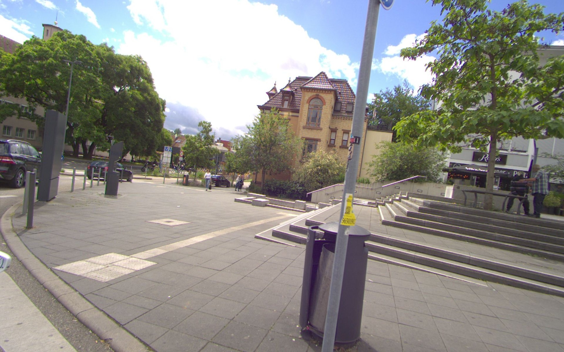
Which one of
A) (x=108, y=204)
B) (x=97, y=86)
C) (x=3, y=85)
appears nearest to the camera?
(x=108, y=204)

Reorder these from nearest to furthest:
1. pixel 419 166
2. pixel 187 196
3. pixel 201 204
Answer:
pixel 201 204
pixel 187 196
pixel 419 166

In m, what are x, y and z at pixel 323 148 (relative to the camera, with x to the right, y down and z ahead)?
(3.93, -3.27, 28.07)

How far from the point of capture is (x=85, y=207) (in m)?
8.44

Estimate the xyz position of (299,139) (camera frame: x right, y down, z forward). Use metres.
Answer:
(1.39, -3.71, 25.35)

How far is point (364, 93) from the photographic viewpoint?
1.92 meters

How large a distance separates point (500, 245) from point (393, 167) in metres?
15.1

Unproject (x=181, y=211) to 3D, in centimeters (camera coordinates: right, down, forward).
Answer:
(-349, 90, 992)

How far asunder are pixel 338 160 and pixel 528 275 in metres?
21.4

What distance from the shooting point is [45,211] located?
23.8 feet

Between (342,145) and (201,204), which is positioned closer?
(201,204)

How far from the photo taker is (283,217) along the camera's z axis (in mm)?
11885

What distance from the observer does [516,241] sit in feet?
22.4

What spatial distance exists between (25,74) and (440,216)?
42.5m

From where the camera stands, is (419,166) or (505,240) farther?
(419,166)

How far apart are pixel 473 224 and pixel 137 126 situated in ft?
143

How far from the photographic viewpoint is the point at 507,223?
744cm

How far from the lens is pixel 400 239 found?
20.3ft

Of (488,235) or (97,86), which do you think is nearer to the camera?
(488,235)

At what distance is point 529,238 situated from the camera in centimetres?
697

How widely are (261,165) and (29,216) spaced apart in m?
19.7

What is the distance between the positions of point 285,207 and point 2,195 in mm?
11153

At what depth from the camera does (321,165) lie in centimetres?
2466
